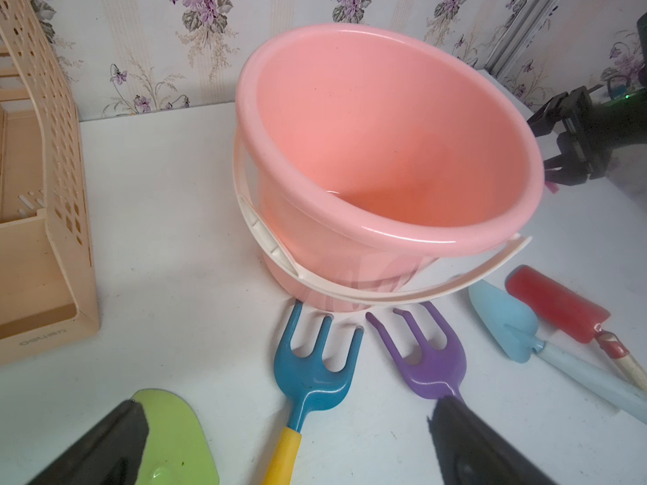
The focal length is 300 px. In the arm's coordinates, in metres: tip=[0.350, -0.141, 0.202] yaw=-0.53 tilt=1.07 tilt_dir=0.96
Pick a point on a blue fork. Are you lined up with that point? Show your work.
Blue fork: at (315, 387)
Where the gripper would land if lowered vertically: (257, 440)
Gap right in the picture ≈ 0.047 m
Gap up in the picture ≈ 0.035 m
Picture right, in the arm's axes = (cos(yaw), sin(yaw)) = (cos(-0.53), sin(-0.53)) = (0.863, -0.506)
Picture up, in the arm's axes = (-sin(yaw), cos(yaw)) = (0.506, 0.863)
Move = gap right · picture right + gap up · picture up = 0.047 · (0.863, -0.506) + 0.035 · (0.506, 0.863) = (0.058, 0.006) m
New position = tip + move = (0.350, -0.141) + (0.058, 0.006) = (0.408, -0.135) m
Distance to move = √(0.058² + 0.006²) = 0.058 m
Lined up (within 0.02 m)? 0.058 ≥ 0.02, so no
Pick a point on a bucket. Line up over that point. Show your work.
Bucket: at (392, 149)
Where the gripper would land if lowered vertically: (257, 440)
Gap right in the picture ≈ 0.124 m
Gap up in the picture ≈ 0.244 m
Picture right, in the arm's axes = (cos(yaw), sin(yaw)) = (cos(-0.53), sin(-0.53)) = (0.863, -0.506)
Picture up, in the arm's axes = (-sin(yaw), cos(yaw)) = (0.506, 0.863)
Move = gap right · picture right + gap up · picture up = 0.124 · (0.863, -0.506) + 0.244 · (0.506, 0.863) = (0.230, 0.148) m
New position = tip + move = (0.350, -0.141) + (0.230, 0.148) = (0.580, 0.007) m
Distance to move = √(0.230² + 0.148²) = 0.274 m
Lined up to begin with (within 0.02 m)? 0.274 ≥ 0.02, so no
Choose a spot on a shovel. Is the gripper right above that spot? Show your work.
Shovel: at (508, 316)
Where the gripper would land if lowered vertically: (257, 440)
Gap right in the picture ≈ 0.279 m
Gap up in the picture ≈ 0.111 m
Picture right, in the arm's axes = (cos(yaw), sin(yaw)) = (cos(-0.53), sin(-0.53)) = (0.863, -0.506)
Picture up, in the arm's axes = (-sin(yaw), cos(yaw)) = (0.506, 0.863)
Move = gap right · picture right + gap up · picture up = 0.279 · (0.863, -0.506) + 0.111 · (0.506, 0.863) = (0.297, -0.045) m
New position = tip + move = (0.350, -0.141) + (0.297, -0.045) = (0.647, -0.186) m
Distance to move = √(0.297² + (-0.045)²) = 0.300 m
Lined up (within 0.02 m)? 0.300 ≥ 0.02, so no
